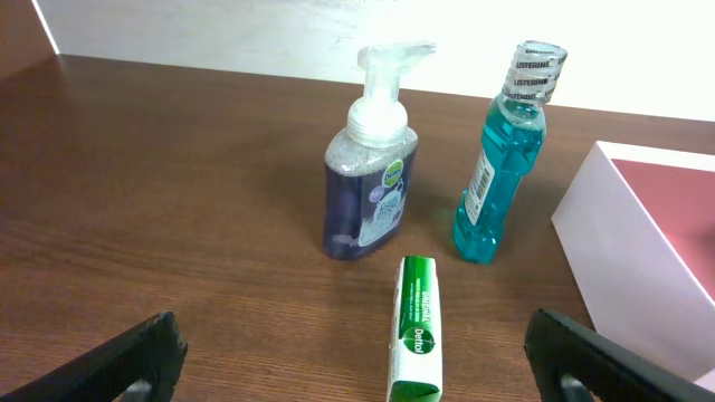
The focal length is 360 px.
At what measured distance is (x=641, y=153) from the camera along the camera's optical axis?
1.013ft

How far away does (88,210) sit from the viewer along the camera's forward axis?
1.108 ft

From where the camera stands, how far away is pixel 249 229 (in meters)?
0.33

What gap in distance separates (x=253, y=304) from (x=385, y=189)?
132 mm

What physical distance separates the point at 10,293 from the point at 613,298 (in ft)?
1.45

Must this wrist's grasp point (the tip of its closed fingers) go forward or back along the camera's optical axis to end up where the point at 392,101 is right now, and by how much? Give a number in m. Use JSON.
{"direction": "forward", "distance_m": 0.147}

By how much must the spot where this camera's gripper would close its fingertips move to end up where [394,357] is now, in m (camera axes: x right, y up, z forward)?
(0.019, -0.048, 0.094)

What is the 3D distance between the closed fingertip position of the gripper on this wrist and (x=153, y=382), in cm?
4.9

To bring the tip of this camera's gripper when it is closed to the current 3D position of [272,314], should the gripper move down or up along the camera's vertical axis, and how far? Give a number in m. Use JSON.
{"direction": "down", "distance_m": 0.049}

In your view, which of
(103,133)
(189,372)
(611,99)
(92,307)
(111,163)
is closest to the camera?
(189,372)

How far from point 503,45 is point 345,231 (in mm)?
433

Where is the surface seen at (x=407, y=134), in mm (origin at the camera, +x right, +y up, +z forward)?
(33, 49, 263)

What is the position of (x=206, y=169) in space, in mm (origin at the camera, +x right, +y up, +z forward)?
(-170, 36, 398)

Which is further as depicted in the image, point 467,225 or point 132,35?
point 132,35

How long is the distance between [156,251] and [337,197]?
16.7 centimetres

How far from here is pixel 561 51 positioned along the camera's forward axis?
221 mm

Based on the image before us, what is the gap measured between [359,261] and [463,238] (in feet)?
0.30

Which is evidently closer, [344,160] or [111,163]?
[344,160]

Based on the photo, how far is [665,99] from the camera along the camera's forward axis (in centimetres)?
57.0

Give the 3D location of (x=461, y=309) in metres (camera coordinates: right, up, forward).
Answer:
(0.078, -0.084, 0.280)

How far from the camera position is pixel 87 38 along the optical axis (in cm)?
61.1

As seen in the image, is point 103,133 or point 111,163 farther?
point 103,133

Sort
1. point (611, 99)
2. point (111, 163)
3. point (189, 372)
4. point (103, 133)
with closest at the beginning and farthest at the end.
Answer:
point (189, 372)
point (111, 163)
point (103, 133)
point (611, 99)

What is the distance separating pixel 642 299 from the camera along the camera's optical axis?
0.761 feet

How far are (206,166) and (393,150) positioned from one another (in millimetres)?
242

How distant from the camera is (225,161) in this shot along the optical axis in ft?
1.35

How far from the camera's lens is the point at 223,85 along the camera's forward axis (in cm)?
56.9
